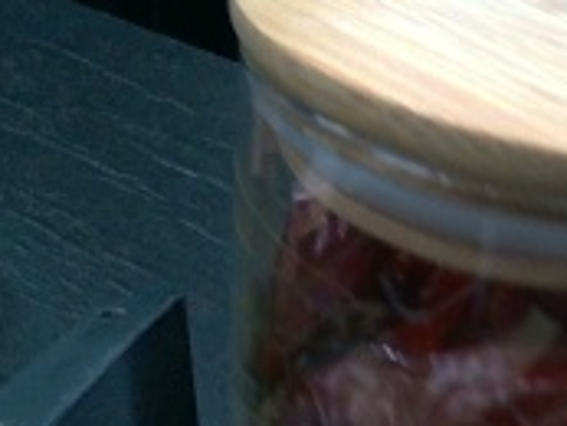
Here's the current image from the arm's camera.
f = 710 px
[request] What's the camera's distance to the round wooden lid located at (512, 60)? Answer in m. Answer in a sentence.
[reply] The round wooden lid located at (512, 60) sits 0.069 metres from the camera.
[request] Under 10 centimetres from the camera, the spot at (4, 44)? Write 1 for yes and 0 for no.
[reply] 0
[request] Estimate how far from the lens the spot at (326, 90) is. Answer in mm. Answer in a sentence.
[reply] The estimated depth of the spot at (326, 90) from the camera is 63 millimetres.
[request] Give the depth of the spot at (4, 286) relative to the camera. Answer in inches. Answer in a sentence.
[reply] Seen from the camera, the spot at (4, 286) lies at a depth of 6.5 inches.
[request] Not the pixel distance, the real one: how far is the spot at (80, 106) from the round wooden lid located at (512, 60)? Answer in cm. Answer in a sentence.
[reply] Measured in 3D, the distance from the spot at (80, 106) to the round wooden lid located at (512, 60) is 18.9 centimetres.
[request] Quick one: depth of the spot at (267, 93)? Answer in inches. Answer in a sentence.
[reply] The range from the camera to the spot at (267, 93) is 2.8 inches.
